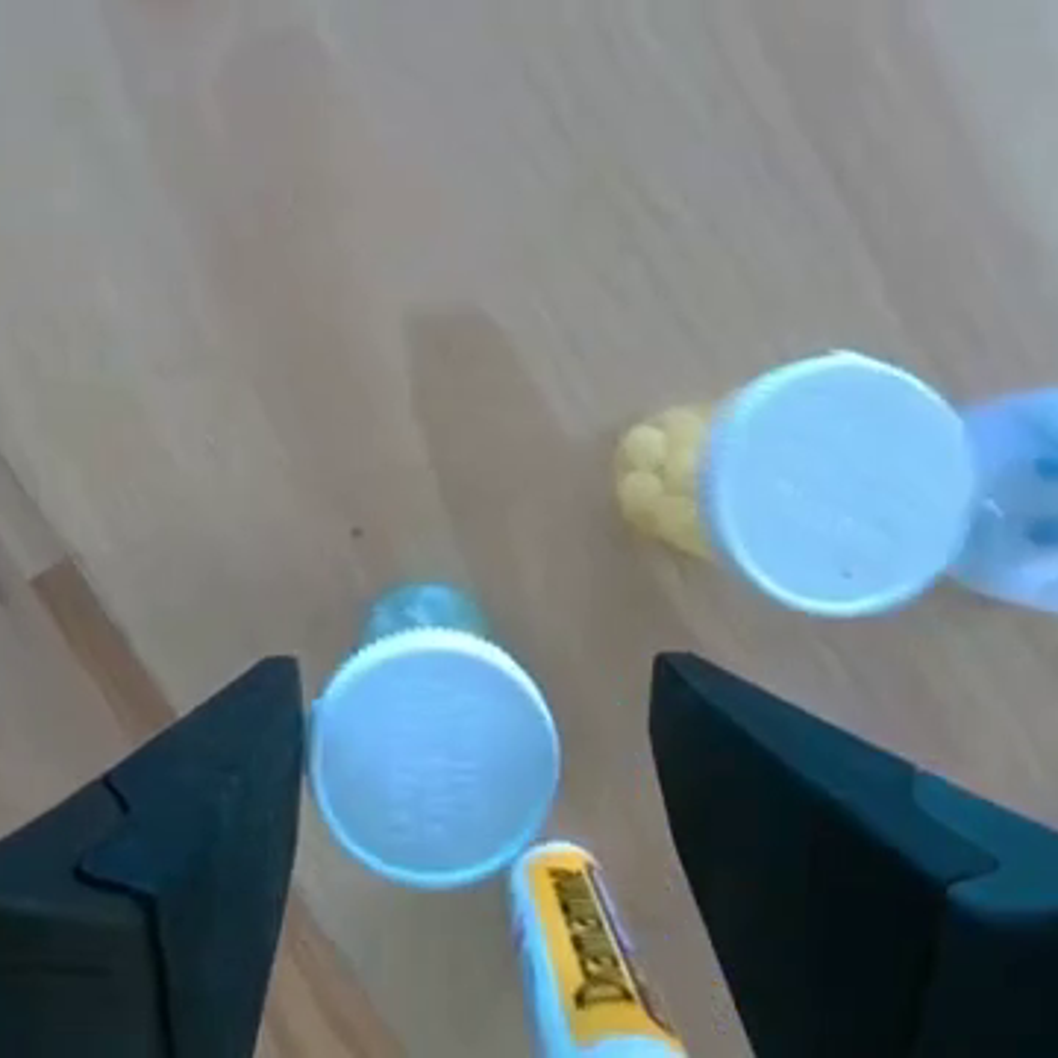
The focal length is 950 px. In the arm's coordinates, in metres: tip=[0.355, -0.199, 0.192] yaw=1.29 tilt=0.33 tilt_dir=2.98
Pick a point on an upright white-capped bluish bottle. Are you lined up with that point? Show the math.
Upright white-capped bluish bottle: at (436, 756)
Spot straight below the gripper: (492, 690)
Gap right in the picture ≈ -0.006 m
Gap up in the picture ≈ -0.004 m
Picture right, in the arm's axes = (cos(yaw), sin(yaw)) = (cos(1.29), sin(1.29)) = (0.277, 0.961)
Picture up, in the arm's axes = (-sin(yaw), cos(yaw)) = (-0.961, 0.277)
Move = gap right * picture right + gap up * picture up = -0.006 * (0.277, 0.961) + (-0.004) * (-0.961, 0.277) = (0.002, -0.007) m
Target = tip + move = (0.355, -0.199) + (0.002, -0.007) = (0.357, -0.206) m
Distance to move = sqrt(0.002^2 + (-0.007)^2) = 0.007 m
Lined up (within 0.02 m)? 0.007 < 0.02, so yes
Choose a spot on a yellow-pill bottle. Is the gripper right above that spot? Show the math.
Yellow-pill bottle: at (839, 483)
Spot straight below the gripper: (492, 690)
Gap right in the picture ≈ 0.034 m
Gap up in the picture ≈ 0.023 m
Picture right, in the arm's axes = (cos(yaw), sin(yaw)) = (cos(1.29), sin(1.29)) = (0.277, 0.961)
Picture up, in the arm's axes = (-sin(yaw), cos(yaw)) = (-0.961, 0.277)
Move = gap right * picture right + gap up * picture up = 0.034 * (0.277, 0.961) + 0.023 * (-0.961, 0.277) = (-0.013, 0.039) m
Target = tip + move = (0.355, -0.199) + (-0.013, 0.039) = (0.342, -0.160) m
Distance to move = sqrt((-0.013)^2 + 0.039^2) = 0.041 m
Lined up (within 0.02 m)? 0.041 >= 0.02, so no
